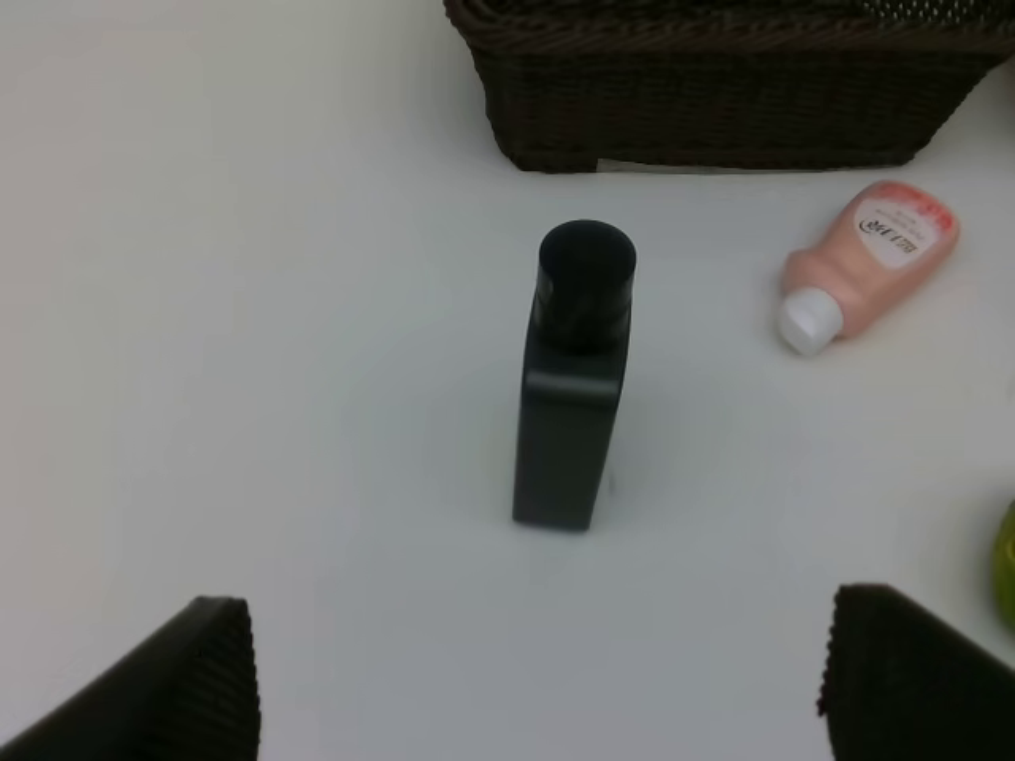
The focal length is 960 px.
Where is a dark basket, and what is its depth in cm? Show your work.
Position in the image: (714, 111)
Opposite edges: (482, 87), (974, 87)
Size in the image = 974 - 482 = 492 px
Physical size ≈ 24.9 cm
Depth = focal length * physical size / size in the image = 960 * 24.9 / 492 = 48.6 cm
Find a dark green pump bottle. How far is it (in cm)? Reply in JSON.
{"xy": [571, 413], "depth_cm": 32.2}
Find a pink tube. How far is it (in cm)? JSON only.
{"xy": [871, 256], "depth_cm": 46.4}
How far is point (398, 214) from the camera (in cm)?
50.8
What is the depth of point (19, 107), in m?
0.54
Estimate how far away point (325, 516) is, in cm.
40.2
